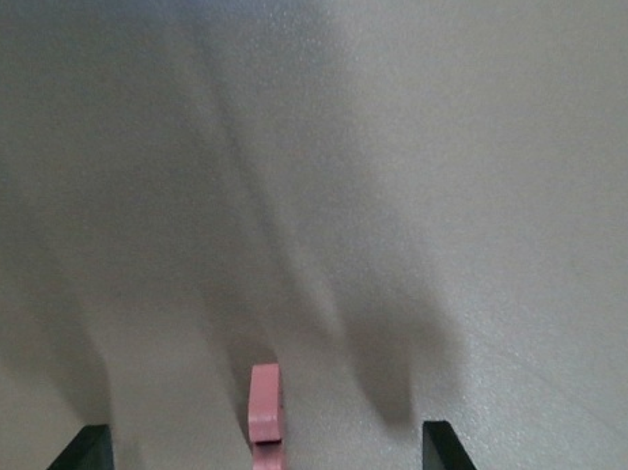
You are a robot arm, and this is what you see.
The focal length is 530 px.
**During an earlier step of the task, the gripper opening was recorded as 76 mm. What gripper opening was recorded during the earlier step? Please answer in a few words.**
It was 76 mm.

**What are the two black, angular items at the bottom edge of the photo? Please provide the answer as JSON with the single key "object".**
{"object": "gripper fingers"}

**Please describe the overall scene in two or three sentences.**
The photo shows a plain, greyish surface crossed by soft, dark shadows. A small pinkish-red, block-like object lies near the bottom edge, between the two black fingers of a gripper. The rest of the surface appears empty.

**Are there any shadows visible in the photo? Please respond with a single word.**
Yes

**Hey, is the point at 265,427 within 1 cm of your fingertips right now?**
No

